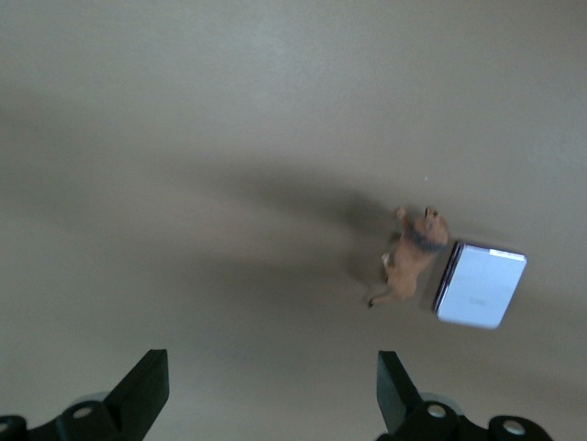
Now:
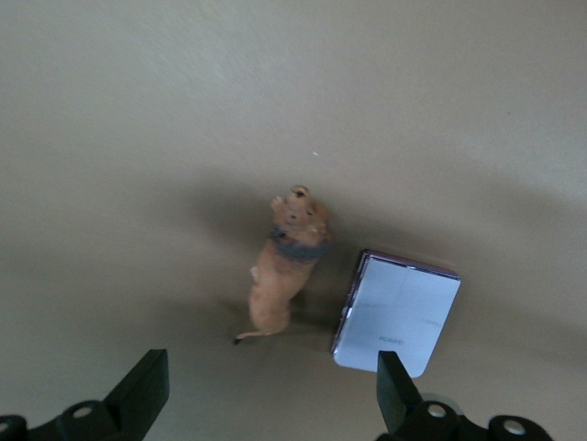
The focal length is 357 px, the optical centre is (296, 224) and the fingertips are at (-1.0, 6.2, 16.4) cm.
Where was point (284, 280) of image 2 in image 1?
[416, 264]
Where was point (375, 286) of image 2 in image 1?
[468, 264]
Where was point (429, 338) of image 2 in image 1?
[503, 300]
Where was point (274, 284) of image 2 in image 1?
[410, 267]
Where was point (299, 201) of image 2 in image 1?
[434, 218]
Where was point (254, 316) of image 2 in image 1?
[393, 288]
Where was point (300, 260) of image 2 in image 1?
[429, 252]
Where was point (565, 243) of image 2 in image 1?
out of view
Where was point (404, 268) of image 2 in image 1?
[487, 252]
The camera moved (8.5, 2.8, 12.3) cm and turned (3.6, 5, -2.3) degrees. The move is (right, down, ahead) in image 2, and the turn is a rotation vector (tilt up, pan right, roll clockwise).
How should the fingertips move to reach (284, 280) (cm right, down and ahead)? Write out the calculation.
Same point in image 1: (416, 264)
Lens distortion: small
Corrected for the turn = (416, 264) rotated by (-3.6, -5, 2.3) degrees = (381, 290)
Disparity in x = 381 - 284 = 97 px
Pixels from centre = 381 - 296 = 85 px
Depth = (focal length × move right - pixels from centre × move ahead) / disparity = (357 × 8.5 - 85 × 12.3) / 97 = (3034.5 - 1045.5) / 97 = 1989 / 97 = 20.5 cm
Right of the camera = (x - centre x) × depth / focal length = (284 - 296) × 20.5 / 357 = -0.7 cm
Down from the camera = (y - centre y) × depth / focal length = (280 - 224) × 20.5 / 357 = 3.2 cm
From the fingertips = (right, down, depth) - fingertips = (-0.7, 3.2, 20.5) - (-1.0, 6.2, 16.4) = (0.3, -3.0, 4.1) cm
Would the fingertips close on that exact spot? no
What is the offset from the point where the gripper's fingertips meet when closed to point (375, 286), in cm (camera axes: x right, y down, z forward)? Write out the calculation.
Same point in image 1: (468, 264)
Lens distortion: small
Corrected for the turn = (468, 264) rotated by (-3.6, -5, 2.3) degrees = (430, 291)
Disparity in x = 430 - 375 = 55 px
Pixels from centre = 430 - 296 = 134 px
Depth = (focal length × move right - pixels from centre × move ahead) / disparity = (357 × 8.5 - 134 × 12.3) / 55 = (3034.5 - 1648.2) / 55 = 1386.3 / 55 = 25.2 cm
Right of the camera = (x - centre x) × depth / focal length = (375 - 296) × 25.2 / 357 = 5.6 cm
Down from the camera = (y - centre y) × depth / focal length = (286 - 224) × 25.2 / 357 = 4.4 cm
From the fingertips = (right, down, depth) - fingertips = (5.6, 4.4, 25.2) - (-1.0, 6.2, 16.4) = (6.6, -1.8, 8.8) cm
Would the fingertips close on that exact spot? no
